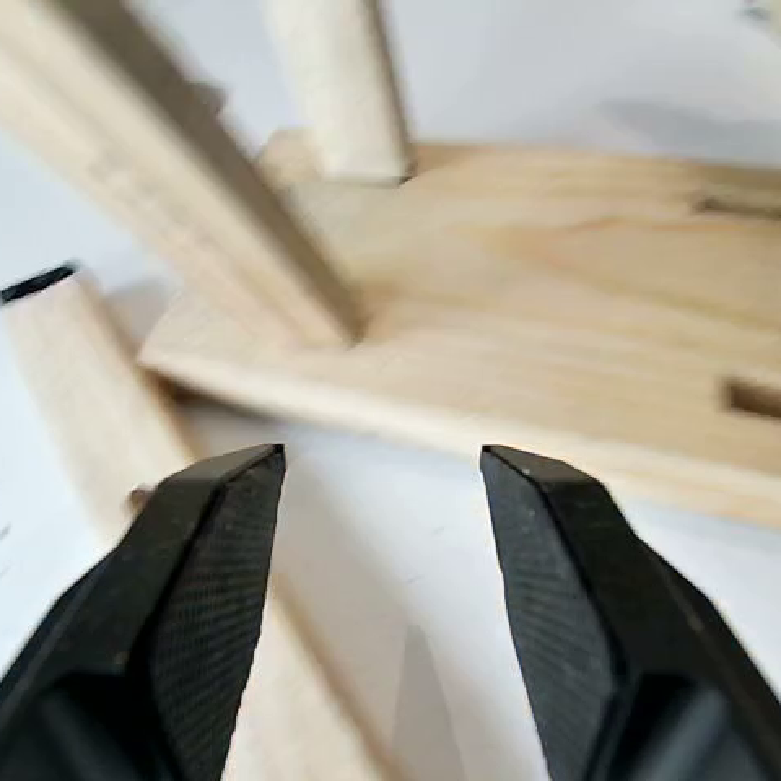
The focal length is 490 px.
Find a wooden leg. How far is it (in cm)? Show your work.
Position in the image: (331, 39)
Edge pixels: (299, 98), (394, 77)
Size in the image = √((394 - 299)² + (98 - 77)²) = 97 px
True size ≈ 3.5 cm
Depth = focal length × true size / size in the image = 490 × 3.5 / 97 = 17.7 cm
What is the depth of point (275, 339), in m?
0.16
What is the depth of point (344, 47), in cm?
16.4
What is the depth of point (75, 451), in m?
0.16
